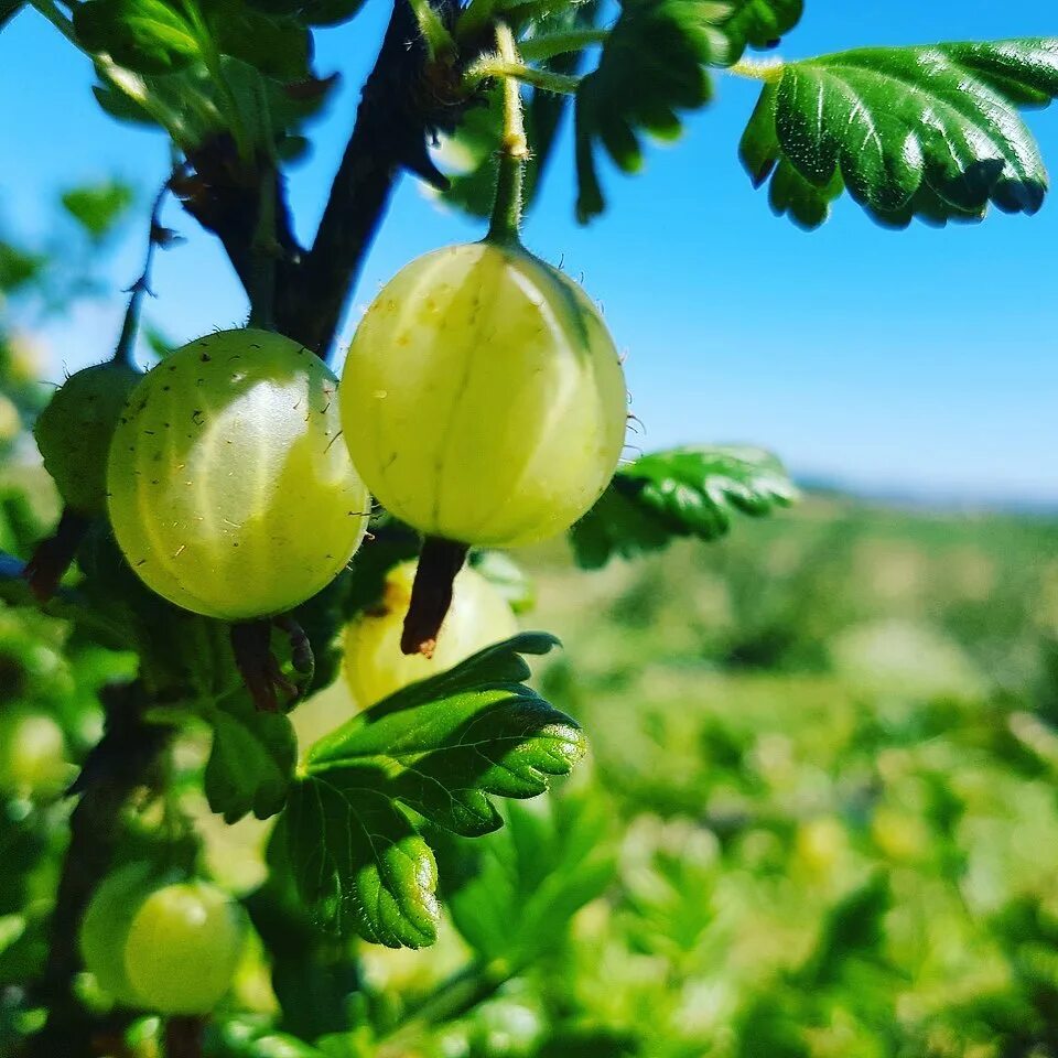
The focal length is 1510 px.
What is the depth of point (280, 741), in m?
0.11
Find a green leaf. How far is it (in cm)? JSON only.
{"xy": [420, 785], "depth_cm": 10.9}
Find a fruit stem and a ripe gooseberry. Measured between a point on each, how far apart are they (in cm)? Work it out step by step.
Fruit stem: pixel (509, 150), depth ≈ 10.1 cm
Ripe gooseberry: pixel (483, 397), depth ≈ 9.5 cm
Difference in the image plane ≈ 1.7 cm
Depth difference = 10.1 - 9.5 = 0.6 cm
Total distance = √(difference in the image plane² + depth difference²) = √(1.7² + 0.6²) = 1.8 cm
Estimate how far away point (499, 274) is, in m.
0.10
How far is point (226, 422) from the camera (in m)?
0.10
